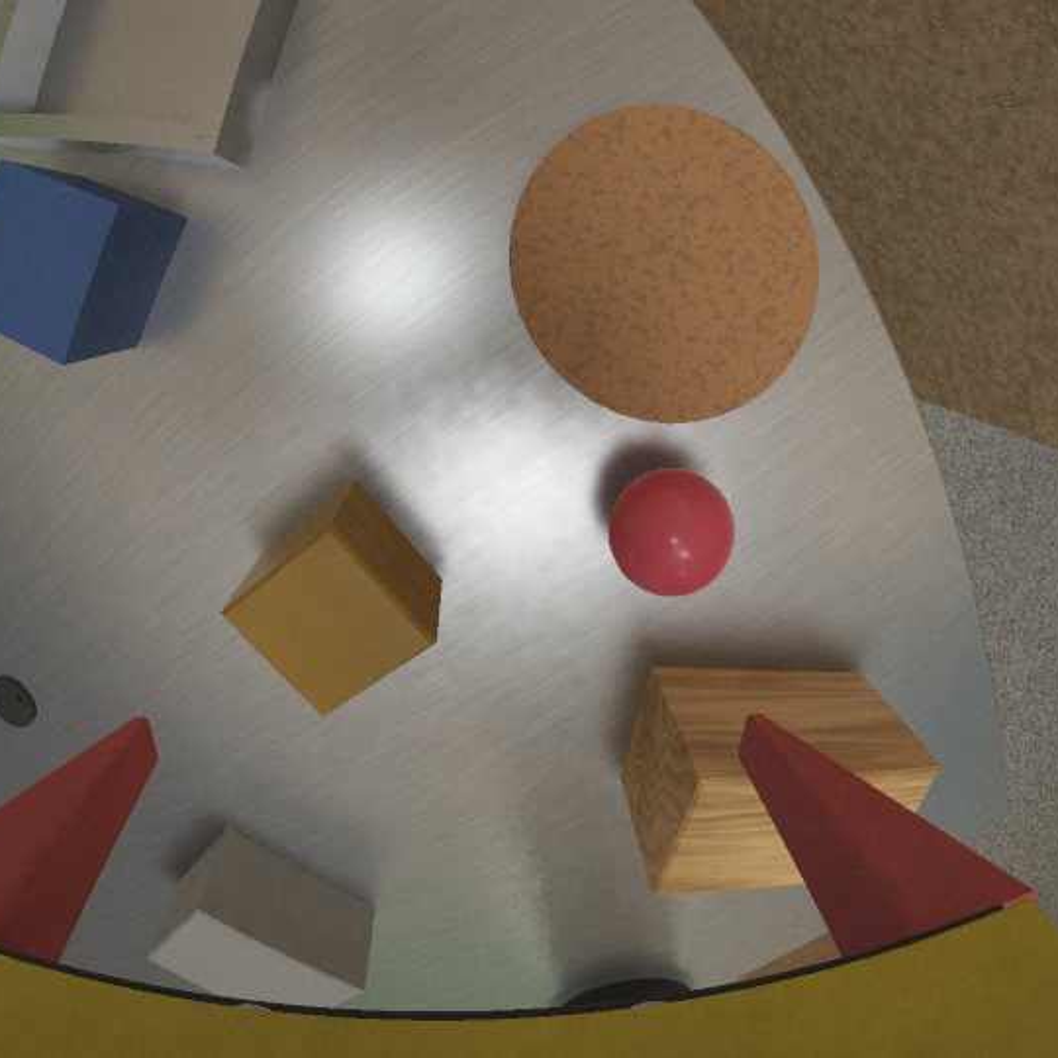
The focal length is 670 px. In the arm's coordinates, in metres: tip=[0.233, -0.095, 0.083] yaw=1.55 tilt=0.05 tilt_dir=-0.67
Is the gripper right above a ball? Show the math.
Ball: pixel (671, 531)
Spot straight below the gripper: (458, 517)
Error right in the image ≈ 0.060 m
Error up in the image ≈ 0.010 m, after correcting for the viewing angle (in raw pixels, the point is below the landing spot)
Image right, in the arm's axes = (cos(yaw), sin(yaw)) = (cos(1.55), sin(1.55)) = (0.021, 1.000)
Image up, in the arm's axes = (-sin(yaw), cos(yaw)) = (-1.000, 0.021)
Move = error right · image right + error up · image up = 0.060 · (0.021, 1.000) + 0.010 · (-1.000, 0.021) = (-0.009, 0.060) m
New position = tip + move = (0.233, -0.095) + (-0.009, 0.060) = (0.224, -0.035) m
Distance to move = √((-0.009)² + 0.060²) = 0.061 m
Lined up (within 0.02 m)? 0.061 ≥ 0.02, so no
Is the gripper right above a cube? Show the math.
Cube: pixel (337, 602)
Spot straight below the gripper: (458, 517)
Error right in the image ≈ -0.032 m
Error up in the image ≈ -0.009 m
Image right, in the arm's axes = (cos(yaw), sin(yaw)) = (cos(1.55), sin(1.55)) = (0.021, 1.000)
Image up, in the arm's axes = (-sin(yaw), cos(yaw)) = (-1.000, 0.021)
Move = error right · image right + error up · image up = -0.032 · (0.021, 1.000) + (-0.009) · (-1.000, 0.021) = (0.008, -0.032) m
New position = tip + move = (0.233, -0.095) + (0.008, -0.032) = (0.241, -0.127) m
Distance to move = √(0.008² + (-0.032)²) = 0.033 m
Lined up (within 0.02 m)? 0.033 ≥ 0.02, so no
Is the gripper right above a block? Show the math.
Block: pixel (708, 784)
Spot straight below the gripper: (458, 517)
Error right in the image ≈ 0.075 m
Error up in the image ≈ -0.058 m
Image right, in the arm's axes = (cos(yaw), sin(yaw)) = (cos(1.55), sin(1.55)) = (0.021, 1.000)
Image up, in the arm's axes = (-sin(yaw), cos(yaw)) = (-1.000, 0.021)
Move = error right · image right + error up · image up = 0.075 · (0.021, 1.000) + (-0.058) · (-1.000, 0.021) = (0.060, 0.074) m
New position = tip + move = (0.233, -0.095) + (0.060, 0.074) = (0.293, -0.021) m
Distance to move = √(0.060² + 0.074²) = 0.095 m
Lined up (within 0.02 m)? 0.095 ≥ 0.02, so no
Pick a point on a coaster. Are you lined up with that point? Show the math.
Coaster: pixel (665, 263)
Spot straight below the gripper: (458, 517)
Error right in the image ≈ 0.063 m
Error up in the image ≈ 0.084 m
Image right, in the arm's axes = (cos(yaw), sin(yaw)) = (cos(1.55), sin(1.55)) = (0.021, 1.000)
Image up, in the arm's axes = (-sin(yaw), cos(yaw)) = (-1.000, 0.021)
Move = error right · image right + error up · image up = 0.063 · (0.021, 1.000) + 0.084 · (-1.000, 0.021) = (-0.083, 0.065) m
New position = tip + move = (0.233, -0.095) + (-0.083, 0.065) = (0.150, -0.030) m
Distance to move = √((-0.083)² + 0.065²) = 0.105 m
Lined up (within 0.02 m)? 0.105 ≥ 0.02, so no
